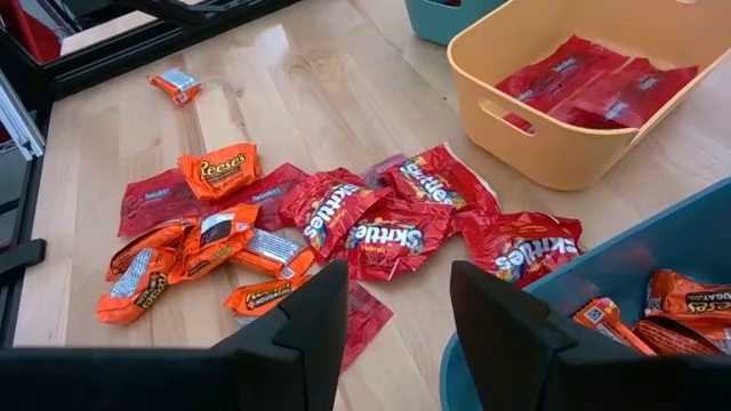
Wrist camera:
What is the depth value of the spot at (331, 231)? The camera is 27.5 cm from the spot at (331, 231).
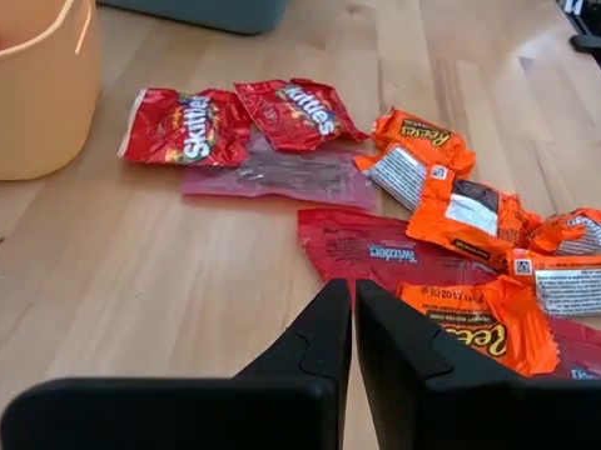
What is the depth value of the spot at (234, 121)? The camera is 25.9 cm from the spot at (234, 121).
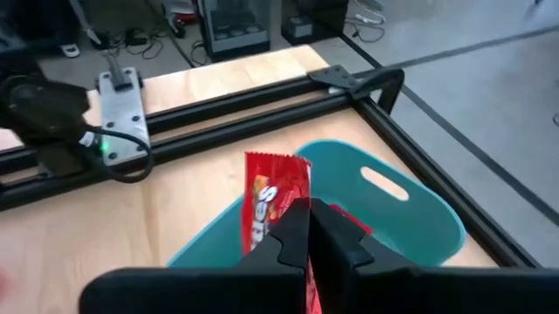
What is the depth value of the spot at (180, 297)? The camera is 3.6 cm from the spot at (180, 297).
